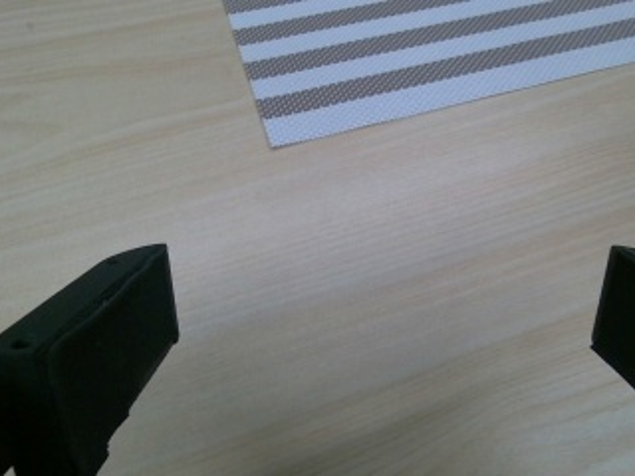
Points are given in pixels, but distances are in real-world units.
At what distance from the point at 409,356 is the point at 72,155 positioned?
0.471ft

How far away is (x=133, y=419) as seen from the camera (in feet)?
0.407

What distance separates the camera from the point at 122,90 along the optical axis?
7.22 inches

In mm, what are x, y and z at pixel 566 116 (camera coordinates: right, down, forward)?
(102, -50, 170)

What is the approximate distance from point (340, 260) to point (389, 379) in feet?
0.135

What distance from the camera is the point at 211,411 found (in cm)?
12.4

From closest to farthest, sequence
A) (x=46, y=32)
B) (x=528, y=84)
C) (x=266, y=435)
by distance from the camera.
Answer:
(x=266, y=435), (x=528, y=84), (x=46, y=32)

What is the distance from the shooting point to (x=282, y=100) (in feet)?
0.582

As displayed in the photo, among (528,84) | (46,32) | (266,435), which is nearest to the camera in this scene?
(266,435)

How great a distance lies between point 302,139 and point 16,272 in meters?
0.107

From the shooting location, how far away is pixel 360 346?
131mm

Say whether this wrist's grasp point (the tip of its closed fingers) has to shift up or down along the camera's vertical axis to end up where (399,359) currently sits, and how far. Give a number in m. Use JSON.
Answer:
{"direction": "down", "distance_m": 0.029}

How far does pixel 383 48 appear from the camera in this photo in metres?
0.190

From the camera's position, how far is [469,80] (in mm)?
180

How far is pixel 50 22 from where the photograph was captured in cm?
20.5

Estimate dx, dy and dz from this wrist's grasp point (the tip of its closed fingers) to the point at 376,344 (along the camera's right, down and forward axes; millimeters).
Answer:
(1, 25, 18)

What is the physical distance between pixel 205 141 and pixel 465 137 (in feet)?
0.333

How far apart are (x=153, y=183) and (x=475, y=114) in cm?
12.8

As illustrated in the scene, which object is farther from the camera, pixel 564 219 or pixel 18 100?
pixel 18 100

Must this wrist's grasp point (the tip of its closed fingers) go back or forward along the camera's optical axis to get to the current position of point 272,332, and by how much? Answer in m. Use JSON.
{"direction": "forward", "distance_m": 0.021}

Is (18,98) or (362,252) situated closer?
(362,252)

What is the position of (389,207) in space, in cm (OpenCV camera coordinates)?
(2.6, -1.1, 15.3)

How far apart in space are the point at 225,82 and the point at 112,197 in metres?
0.066

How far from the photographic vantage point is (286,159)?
0.539 ft

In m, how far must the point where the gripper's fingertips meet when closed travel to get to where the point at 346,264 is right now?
0.032

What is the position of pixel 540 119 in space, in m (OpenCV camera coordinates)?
(0.091, -0.048, 0.169)

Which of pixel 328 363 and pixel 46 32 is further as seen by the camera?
pixel 46 32
